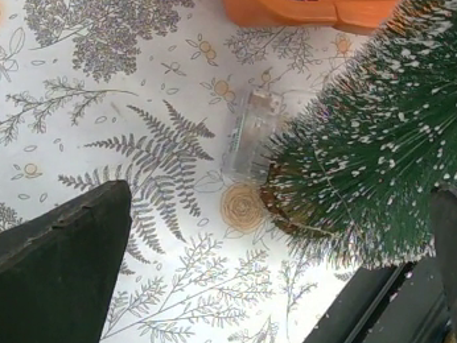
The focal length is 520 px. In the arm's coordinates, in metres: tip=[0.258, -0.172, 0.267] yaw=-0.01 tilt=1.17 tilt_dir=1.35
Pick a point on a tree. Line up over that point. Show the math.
Tree: pixel (396, 128)
Where the gripper would land: (127, 232)
Error right in the image ≈ 0.063 m
Error up in the image ≈ 0.032 m
Image right, in the arm's axes = (cos(yaw), sin(yaw)) = (cos(-0.01), sin(-0.01)) = (1.000, -0.010)
Image up, in the arm's axes = (-sin(yaw), cos(yaw)) = (0.010, 1.000)
Move = error right · image right + error up · image up = 0.063 · (1.000, -0.010) + 0.032 · (0.010, 1.000) = (0.063, 0.031) m
New position = tip + move = (0.258, -0.172) + (0.063, 0.031) = (0.321, -0.141) m
Length of the move = √(0.063² + 0.031²) = 0.070 m
Lined up before moving (within 0.02 m)? 0.070 ≥ 0.02, so no
